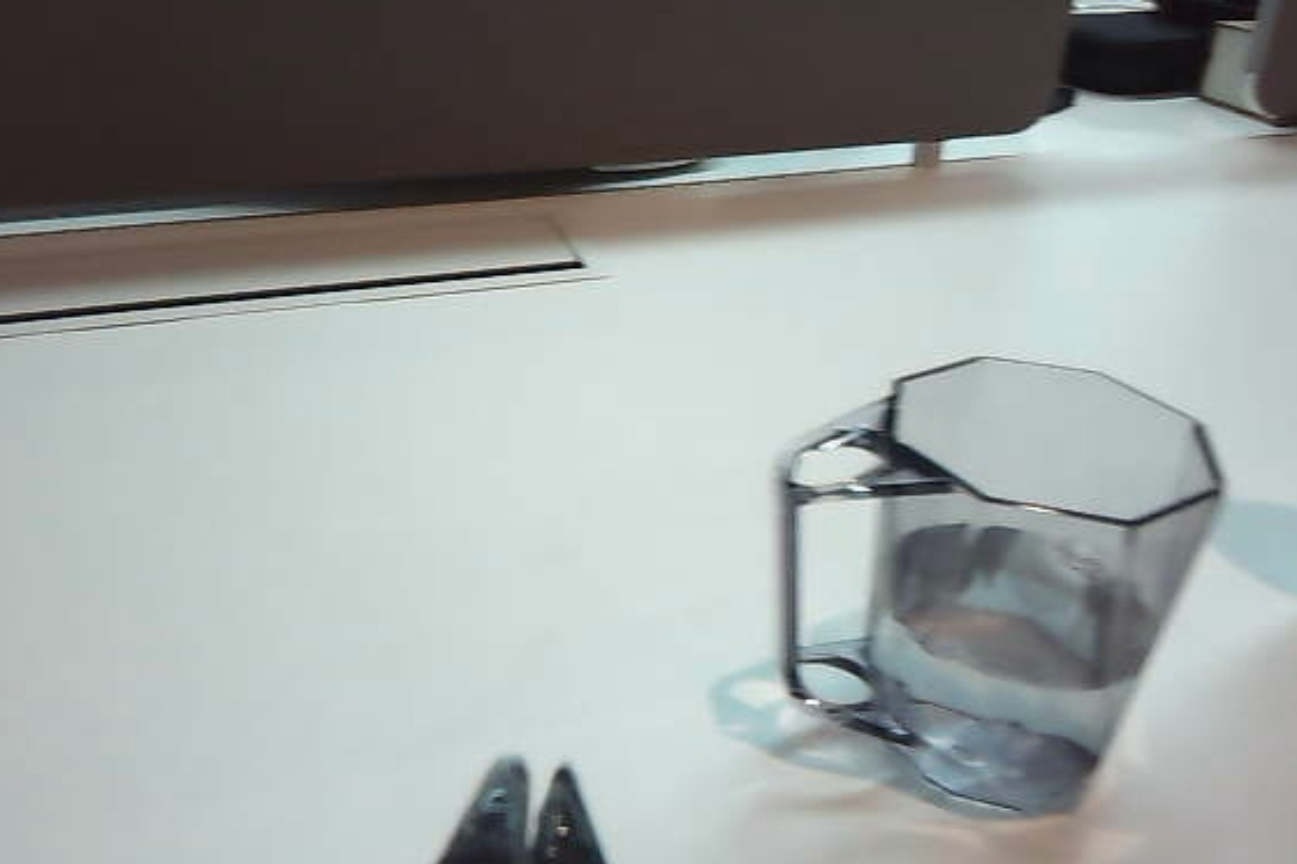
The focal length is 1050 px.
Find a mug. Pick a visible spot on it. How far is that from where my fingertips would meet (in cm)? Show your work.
Where the fingertips would meet: at (535, 808), depth ~ 9.5 cm
Mug: at (1027, 645), depth ~ 26.2 cm
Forward = object depth - fingertip depth = 26.2 - 9.5 = 16.7 cm
Right of the fingertips ~ 10.6 cm
Down from the fingertips ~ 2.6 cm
Straight-line distance = sqrt(forward**2 + right**2 + down**2) = sqrt(16.7**2 + 10.6**2 + 2.6**2) = 20.0 cm
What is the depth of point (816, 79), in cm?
75.5
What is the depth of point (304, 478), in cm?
43.0
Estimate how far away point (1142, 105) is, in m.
1.02
